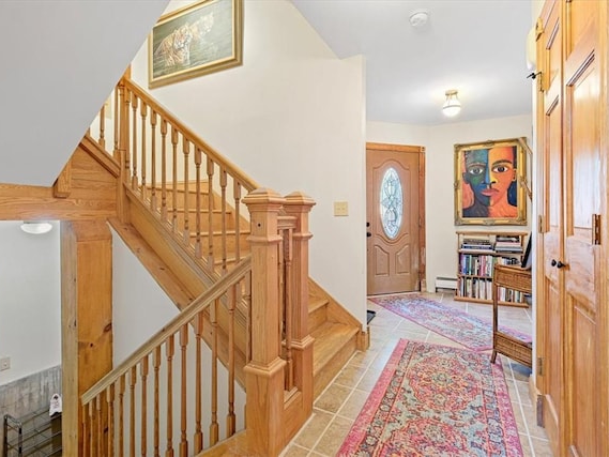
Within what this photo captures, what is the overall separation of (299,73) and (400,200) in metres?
2.55

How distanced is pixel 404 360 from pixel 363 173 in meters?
1.49

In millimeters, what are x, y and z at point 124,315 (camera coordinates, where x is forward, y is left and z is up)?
(2381, 1318, -636)

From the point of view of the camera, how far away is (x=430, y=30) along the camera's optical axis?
2.55 meters

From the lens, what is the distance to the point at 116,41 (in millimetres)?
1415

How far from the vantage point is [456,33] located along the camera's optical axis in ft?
8.51

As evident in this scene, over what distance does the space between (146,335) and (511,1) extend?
338cm

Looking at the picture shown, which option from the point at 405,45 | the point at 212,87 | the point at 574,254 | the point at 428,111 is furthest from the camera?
the point at 428,111

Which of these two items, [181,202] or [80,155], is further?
[181,202]

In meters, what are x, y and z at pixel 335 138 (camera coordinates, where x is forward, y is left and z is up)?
(2.79, -0.26, 0.76)

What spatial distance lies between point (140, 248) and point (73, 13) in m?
1.50

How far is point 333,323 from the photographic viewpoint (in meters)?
2.81

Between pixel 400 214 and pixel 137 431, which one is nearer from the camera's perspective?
pixel 137 431

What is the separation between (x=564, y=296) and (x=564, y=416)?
454mm

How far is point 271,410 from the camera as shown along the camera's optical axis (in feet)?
4.83

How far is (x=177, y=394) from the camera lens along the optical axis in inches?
85.2

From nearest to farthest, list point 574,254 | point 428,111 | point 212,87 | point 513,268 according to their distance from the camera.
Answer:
point 574,254 < point 513,268 < point 212,87 < point 428,111

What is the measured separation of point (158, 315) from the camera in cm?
226

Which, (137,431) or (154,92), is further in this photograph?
(154,92)

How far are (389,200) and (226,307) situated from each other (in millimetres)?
3257

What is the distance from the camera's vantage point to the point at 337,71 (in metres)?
2.79

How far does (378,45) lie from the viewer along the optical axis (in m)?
2.70

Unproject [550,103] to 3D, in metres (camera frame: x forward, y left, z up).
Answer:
(1.53, -1.13, 0.57)
